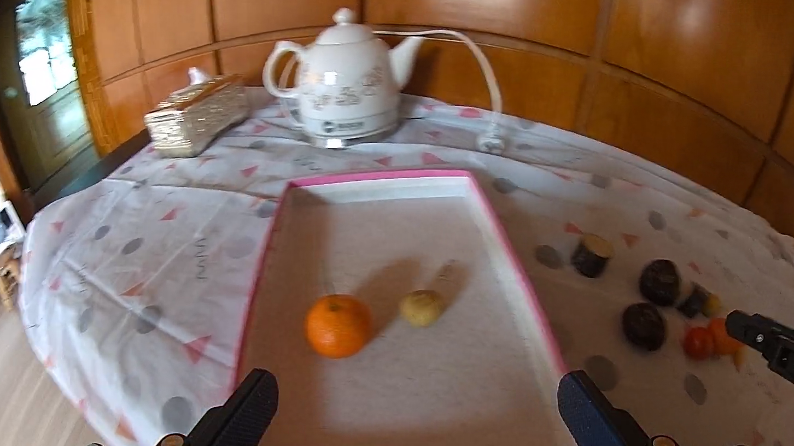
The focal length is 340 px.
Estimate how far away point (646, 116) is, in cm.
40.6
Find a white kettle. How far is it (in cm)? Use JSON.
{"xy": [349, 83], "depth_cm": 37.8}
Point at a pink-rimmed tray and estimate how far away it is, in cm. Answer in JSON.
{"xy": [382, 176], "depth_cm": 32.6}
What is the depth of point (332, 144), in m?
0.438
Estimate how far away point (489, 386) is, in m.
0.199
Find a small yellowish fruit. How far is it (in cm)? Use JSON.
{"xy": [421, 307], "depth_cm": 22.1}
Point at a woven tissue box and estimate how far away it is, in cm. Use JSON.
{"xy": [196, 116], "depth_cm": 41.6}
